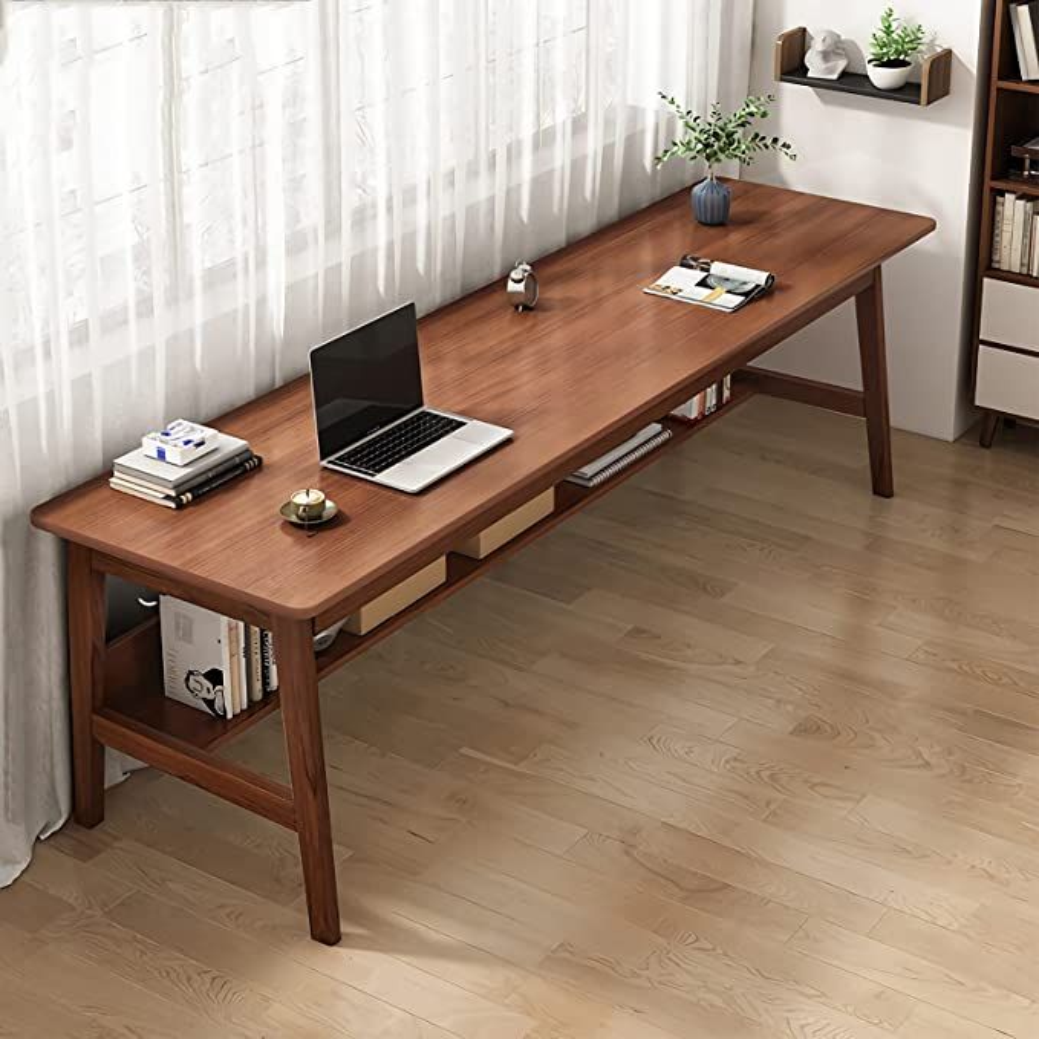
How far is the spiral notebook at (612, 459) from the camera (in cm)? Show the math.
Endpoints: (575, 484), (667, 427)
True span: about 23.5 cm
Apparent span = sqrt((667 - 575)^2 + (484 - 427)^2) = 108 px
Focal length: about 1870 px
Depth = focal length * true span / apparent span = 1870 * 23.5 / 108 = 406.9 cm
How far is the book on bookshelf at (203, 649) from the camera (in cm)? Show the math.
Endpoints: (160, 596), (230, 717)
True span: about 25.7 cm
Apparent span = sqrt((230 - 160)^2 + (717 - 596)^2) = 140 px
Depth = focal length * true span / apparent span = 1870 * 25.7 / 140 = 343.3 cm
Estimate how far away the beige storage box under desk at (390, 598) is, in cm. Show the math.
Endpoints: (347, 631), (447, 567)
True span: about 23.2 cm
Apparent span = sqrt((447 - 347)^2 + (631 - 567)^2) = 119 px
Depth = focal length * true span / apparent span = 1870 * 23.2 / 119 = 364.6 cm
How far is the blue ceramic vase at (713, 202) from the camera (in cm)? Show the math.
Endpoints: (711, 177), (711, 226)
True span: about 12.0 cm
Apparent span = 226 - 177 = 49 px
Depth = focal length * true span / apparent span = 1870 * 12.0 / 49 = 458.0 cm
